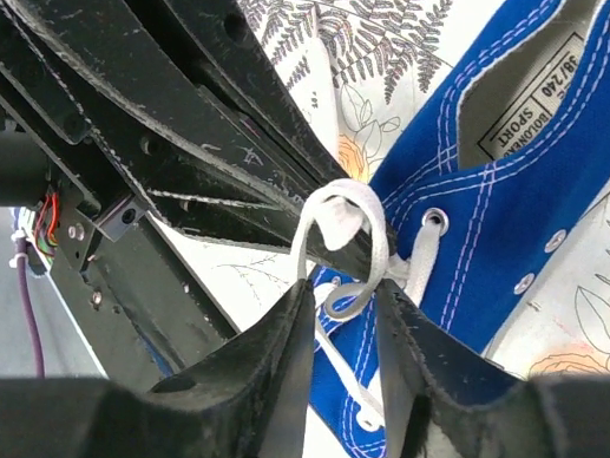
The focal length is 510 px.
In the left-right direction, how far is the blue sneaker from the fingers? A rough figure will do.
Right by 6 centimeters

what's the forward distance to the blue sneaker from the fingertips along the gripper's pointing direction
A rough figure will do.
3 centimeters

